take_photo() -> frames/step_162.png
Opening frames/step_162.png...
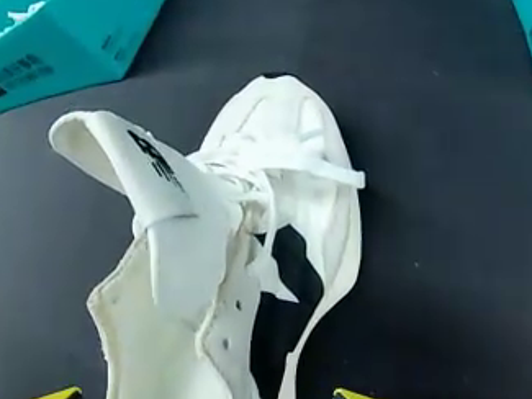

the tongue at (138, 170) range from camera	82 mm
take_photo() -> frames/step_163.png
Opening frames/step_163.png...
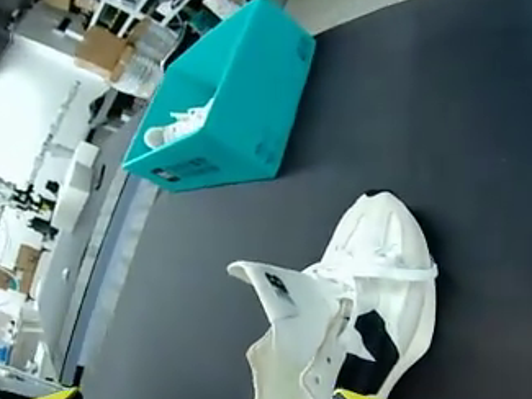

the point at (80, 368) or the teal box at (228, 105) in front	The teal box at (228, 105)
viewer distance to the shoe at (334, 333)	225 mm
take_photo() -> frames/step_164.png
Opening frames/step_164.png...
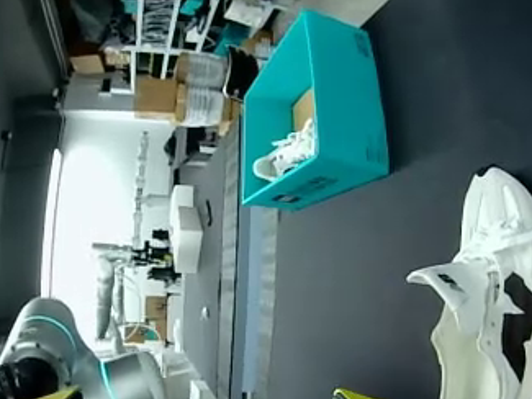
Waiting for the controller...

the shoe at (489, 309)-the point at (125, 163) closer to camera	The shoe at (489, 309)
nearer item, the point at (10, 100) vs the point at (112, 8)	The point at (112, 8)
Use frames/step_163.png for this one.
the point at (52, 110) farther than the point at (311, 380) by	3701 mm
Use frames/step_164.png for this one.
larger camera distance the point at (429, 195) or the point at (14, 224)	The point at (14, 224)
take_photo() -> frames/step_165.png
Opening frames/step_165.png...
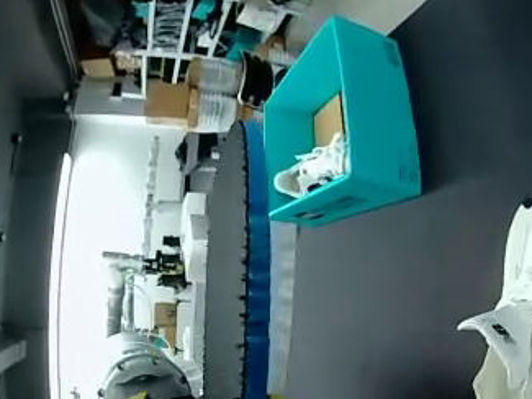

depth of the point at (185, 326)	4083 mm
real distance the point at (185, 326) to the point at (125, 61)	3668 mm
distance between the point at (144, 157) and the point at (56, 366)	3263 mm
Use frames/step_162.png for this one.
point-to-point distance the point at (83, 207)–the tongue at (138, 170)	276 mm
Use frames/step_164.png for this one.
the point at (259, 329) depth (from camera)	1007 mm
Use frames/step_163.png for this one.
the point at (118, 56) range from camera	2435 mm
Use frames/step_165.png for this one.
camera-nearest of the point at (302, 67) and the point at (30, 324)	The point at (302, 67)
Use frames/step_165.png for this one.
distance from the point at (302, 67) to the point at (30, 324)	4887 mm
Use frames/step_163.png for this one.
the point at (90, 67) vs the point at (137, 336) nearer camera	The point at (137, 336)
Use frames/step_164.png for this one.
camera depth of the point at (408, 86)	508 mm
